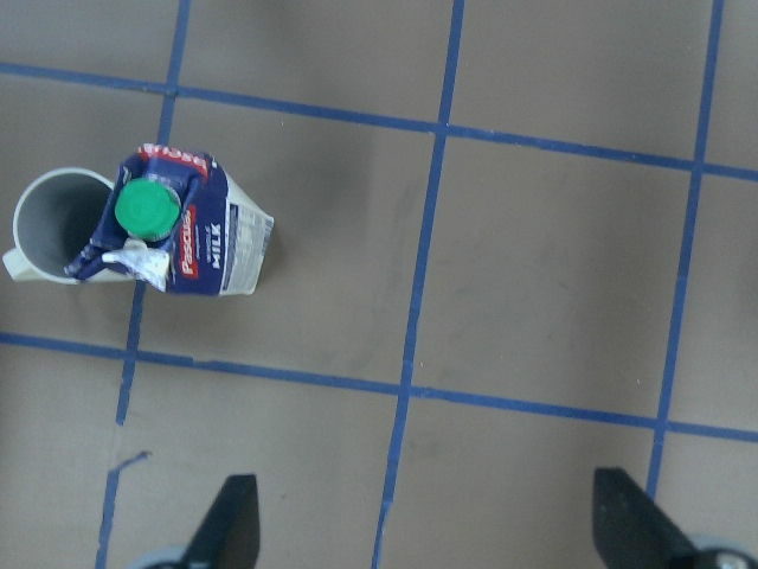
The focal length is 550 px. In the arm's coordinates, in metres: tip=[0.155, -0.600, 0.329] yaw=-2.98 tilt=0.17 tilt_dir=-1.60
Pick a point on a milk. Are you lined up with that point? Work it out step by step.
Milk: at (191, 231)
Where the gripper would land: (385, 369)
Error right in the picture ≈ -0.117 m
Error up in the picture ≈ 0.099 m
Picture right, in the arm's axes = (cos(yaw), sin(yaw)) = (cos(-2.98), sin(-2.98)) = (-0.987, -0.161)
Picture up, in the arm's axes = (-sin(yaw), cos(yaw)) = (0.161, -0.987)
Move = error right · picture right + error up · picture up = -0.117 · (-0.987, -0.161) + 0.099 · (0.161, -0.987) = (0.131, -0.079) m
New position = tip + move = (0.155, -0.600) + (0.131, -0.079) = (0.286, -0.679) m
Distance to move = √(0.131² + (-0.079)²) = 0.153 m
Lined up (within 0.02 m)? 0.153 ≥ 0.02, so no
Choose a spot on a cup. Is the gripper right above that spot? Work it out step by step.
Cup: at (55, 224)
Where the gripper would land: (385, 369)
Error right in the picture ≈ -0.254 m
Error up in the picture ≈ 0.124 m
Picture right, in the arm's axes = (cos(yaw), sin(yaw)) = (cos(-2.98), sin(-2.98)) = (-0.987, -0.161)
Picture up, in the arm's axes = (-sin(yaw), cos(yaw)) = (0.161, -0.987)
Move = error right · picture right + error up · picture up = -0.254 · (-0.987, -0.161) + 0.124 · (0.161, -0.987) = (0.271, -0.081) m
New position = tip + move = (0.155, -0.600) + (0.271, -0.081) = (0.426, -0.681) m
Distance to move = √(0.271² + (-0.081)²) = 0.283 m
Lined up (within 0.02 m)? 0.283 ≥ 0.02, so no
